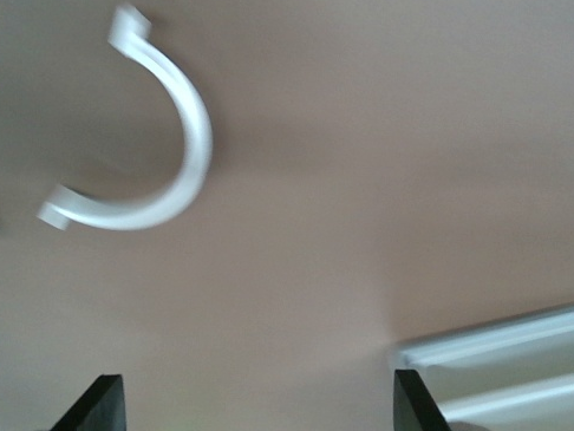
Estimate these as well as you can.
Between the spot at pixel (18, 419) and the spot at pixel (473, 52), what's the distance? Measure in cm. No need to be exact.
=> about 65 cm
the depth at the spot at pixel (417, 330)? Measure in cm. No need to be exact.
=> about 49 cm
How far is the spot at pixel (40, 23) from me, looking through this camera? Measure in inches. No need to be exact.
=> about 13 in
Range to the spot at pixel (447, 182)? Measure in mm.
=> about 394 mm
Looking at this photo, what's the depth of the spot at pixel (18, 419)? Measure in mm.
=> about 571 mm
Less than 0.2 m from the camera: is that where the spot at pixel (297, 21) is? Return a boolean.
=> false
